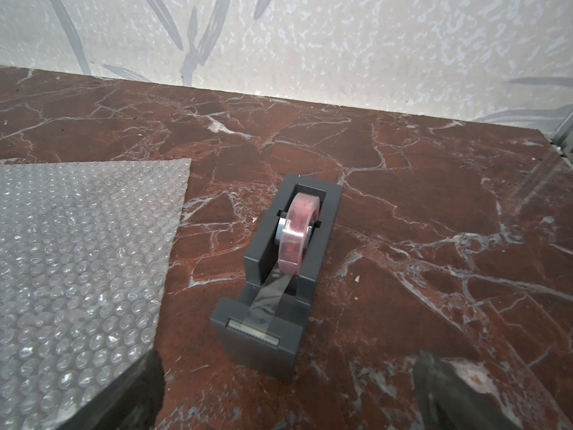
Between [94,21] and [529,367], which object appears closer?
[529,367]

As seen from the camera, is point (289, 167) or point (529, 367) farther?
point (289, 167)

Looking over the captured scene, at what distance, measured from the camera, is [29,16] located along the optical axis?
43.3 cm

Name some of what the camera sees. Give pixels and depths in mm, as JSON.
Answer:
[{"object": "tape dispenser", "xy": [276, 286], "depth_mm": 131}, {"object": "bubble wrap", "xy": [53, 264], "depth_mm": 199}]

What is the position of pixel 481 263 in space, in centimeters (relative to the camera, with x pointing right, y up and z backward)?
(16.4, -3.8, -21.1)

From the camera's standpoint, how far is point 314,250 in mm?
144

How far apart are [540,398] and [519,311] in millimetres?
54

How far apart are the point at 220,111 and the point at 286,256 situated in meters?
0.292

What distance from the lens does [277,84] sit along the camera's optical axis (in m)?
0.424

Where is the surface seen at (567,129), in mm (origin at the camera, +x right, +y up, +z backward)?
(404, 115, -363)

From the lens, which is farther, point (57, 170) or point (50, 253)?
point (57, 170)

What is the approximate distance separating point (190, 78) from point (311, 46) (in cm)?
21.9

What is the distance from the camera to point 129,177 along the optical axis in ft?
0.880

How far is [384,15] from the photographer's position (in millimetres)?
341

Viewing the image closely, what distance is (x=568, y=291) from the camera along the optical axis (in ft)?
0.644

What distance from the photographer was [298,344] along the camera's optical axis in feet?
0.368

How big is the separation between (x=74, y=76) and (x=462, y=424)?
2.044ft

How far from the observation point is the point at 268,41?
38.7 centimetres
